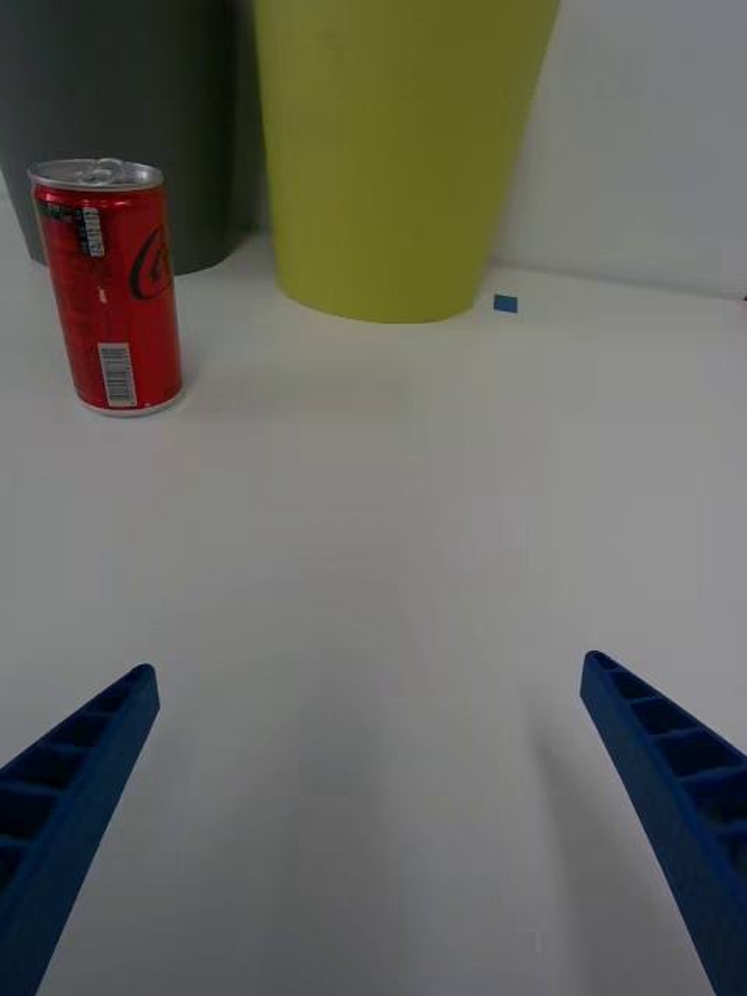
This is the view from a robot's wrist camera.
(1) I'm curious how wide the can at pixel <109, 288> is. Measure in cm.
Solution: 5.0 cm
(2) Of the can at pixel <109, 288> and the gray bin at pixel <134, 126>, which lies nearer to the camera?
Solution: the can
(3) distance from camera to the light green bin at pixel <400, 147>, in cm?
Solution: 35.2 cm
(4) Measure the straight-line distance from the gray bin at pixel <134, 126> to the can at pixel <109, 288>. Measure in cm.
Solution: 20.8 cm
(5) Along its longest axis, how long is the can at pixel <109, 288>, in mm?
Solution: 110 mm
